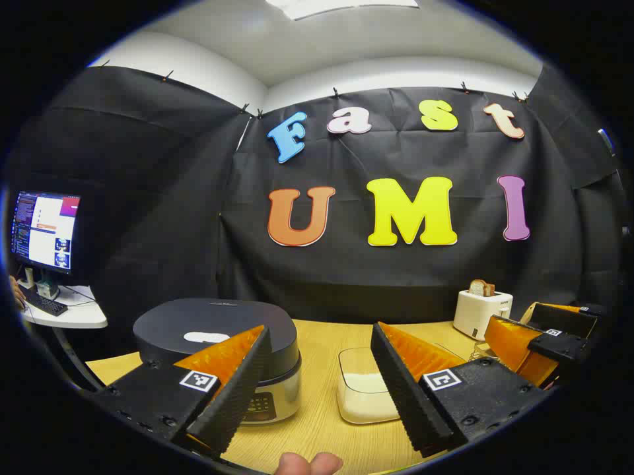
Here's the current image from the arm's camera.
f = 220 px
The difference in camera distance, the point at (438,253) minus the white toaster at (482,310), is 21.4 centimeters.
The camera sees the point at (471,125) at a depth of 58.7 centimeters.
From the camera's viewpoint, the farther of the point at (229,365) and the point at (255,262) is the point at (255,262).
